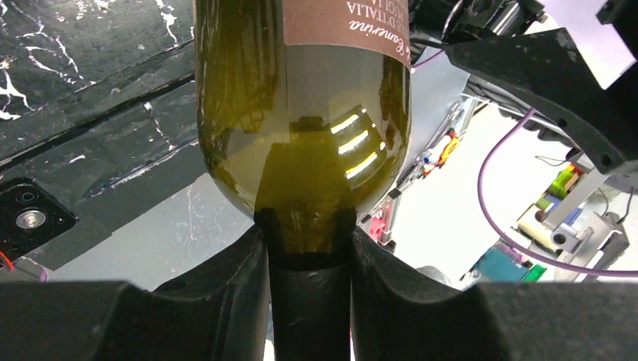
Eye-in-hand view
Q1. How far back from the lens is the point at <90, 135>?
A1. About 11.3 inches.

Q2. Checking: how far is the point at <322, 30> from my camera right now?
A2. I'd estimate 3.5 inches.

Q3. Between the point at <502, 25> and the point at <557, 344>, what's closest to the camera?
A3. The point at <557, 344> sits closer.

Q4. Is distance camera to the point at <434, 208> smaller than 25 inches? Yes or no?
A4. no

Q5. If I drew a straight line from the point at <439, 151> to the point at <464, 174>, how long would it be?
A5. About 16.2 inches, straight-line.

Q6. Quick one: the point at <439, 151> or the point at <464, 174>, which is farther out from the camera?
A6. Farther: the point at <464, 174>

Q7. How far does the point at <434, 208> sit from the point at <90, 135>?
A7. Looks like 44.3 inches.

